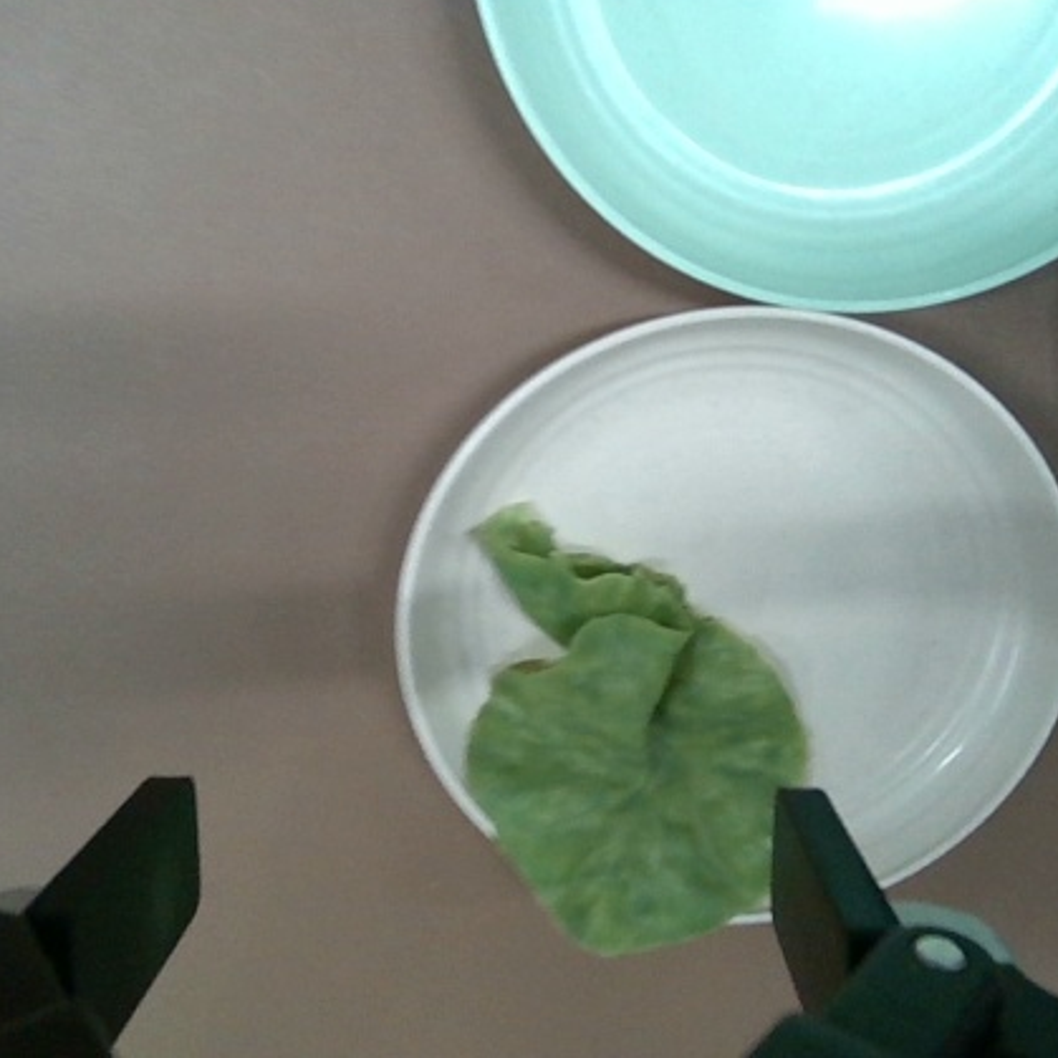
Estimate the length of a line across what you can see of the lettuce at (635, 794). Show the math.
Actual size ≈ 12.3 cm
Edge pixels: (630, 951), (644, 565)
Apparent size = √((644 − 630)² + (951 − 565)²) = 386 px
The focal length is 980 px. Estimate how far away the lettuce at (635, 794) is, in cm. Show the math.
Distance = focal length × actual size ÷ apparent size = 980 × 12.3 ÷ 386 = 31.2 cm
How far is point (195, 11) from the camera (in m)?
0.263
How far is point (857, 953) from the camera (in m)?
0.113
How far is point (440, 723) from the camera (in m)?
0.299
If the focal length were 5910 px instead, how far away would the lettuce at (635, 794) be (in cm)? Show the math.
Distance = focal length × actual size ÷ apparent size = 5910 × 12.3 ÷ 386 = 188.3 cm
